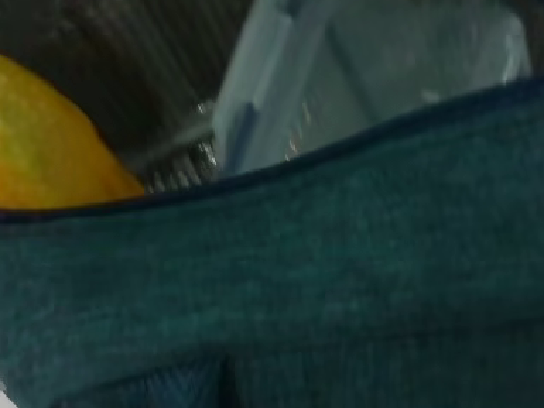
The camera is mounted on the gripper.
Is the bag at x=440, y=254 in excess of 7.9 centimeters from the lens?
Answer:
yes
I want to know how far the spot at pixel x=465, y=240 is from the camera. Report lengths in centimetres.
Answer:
approximately 16.4 centimeters
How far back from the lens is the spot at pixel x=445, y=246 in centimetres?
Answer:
approximately 16.4 centimeters
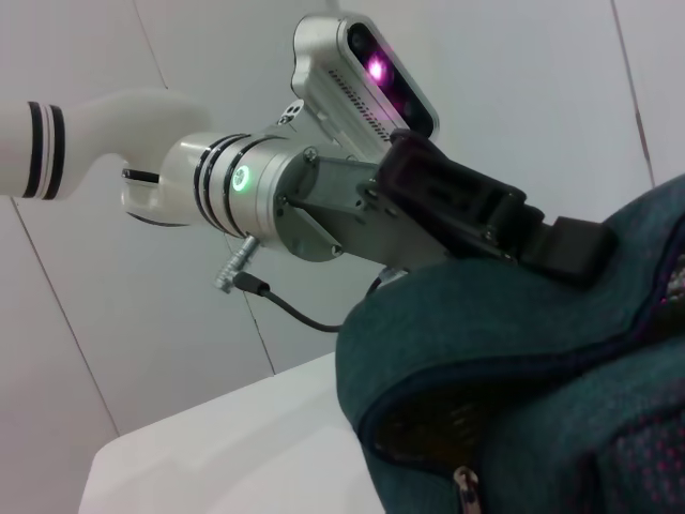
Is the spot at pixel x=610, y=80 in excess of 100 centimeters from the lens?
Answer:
no
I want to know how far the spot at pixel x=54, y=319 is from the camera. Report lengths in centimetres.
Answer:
approximately 123.8 centimeters
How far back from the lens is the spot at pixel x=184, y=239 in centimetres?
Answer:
approximately 124.3 centimeters
